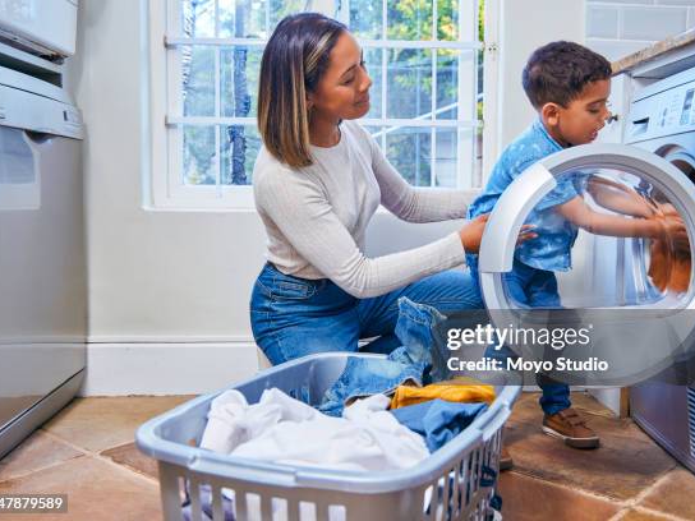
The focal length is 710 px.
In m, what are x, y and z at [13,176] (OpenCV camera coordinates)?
(-0.80, -0.20, 1.73)

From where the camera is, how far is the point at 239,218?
2.24 meters

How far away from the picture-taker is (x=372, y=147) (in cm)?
186

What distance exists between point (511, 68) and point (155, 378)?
1.49m

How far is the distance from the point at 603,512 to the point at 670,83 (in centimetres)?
99

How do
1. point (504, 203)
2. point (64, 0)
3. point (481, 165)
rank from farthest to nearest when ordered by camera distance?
point (481, 165), point (64, 0), point (504, 203)

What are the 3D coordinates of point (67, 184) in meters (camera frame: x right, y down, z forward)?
(-0.81, -0.22, 2.08)

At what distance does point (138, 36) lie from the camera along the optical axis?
7.23 feet

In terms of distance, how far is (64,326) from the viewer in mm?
2048

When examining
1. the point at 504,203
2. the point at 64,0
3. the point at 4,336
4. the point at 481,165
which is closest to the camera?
the point at 504,203

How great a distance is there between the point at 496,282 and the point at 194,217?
113 centimetres

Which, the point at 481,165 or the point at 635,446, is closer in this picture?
the point at 635,446

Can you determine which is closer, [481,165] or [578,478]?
[578,478]

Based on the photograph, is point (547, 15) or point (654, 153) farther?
point (547, 15)

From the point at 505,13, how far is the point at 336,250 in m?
1.15

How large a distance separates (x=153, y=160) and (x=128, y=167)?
4.2 inches

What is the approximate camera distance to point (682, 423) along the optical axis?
1627 millimetres

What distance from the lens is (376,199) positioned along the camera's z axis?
1.78 m

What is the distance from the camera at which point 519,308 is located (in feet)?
4.95

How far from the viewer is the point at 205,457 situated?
36.1 inches

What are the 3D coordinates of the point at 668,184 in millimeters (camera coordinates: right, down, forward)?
(639, -151, 1406)

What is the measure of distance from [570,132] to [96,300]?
151cm

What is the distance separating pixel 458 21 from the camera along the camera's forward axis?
2.37 m
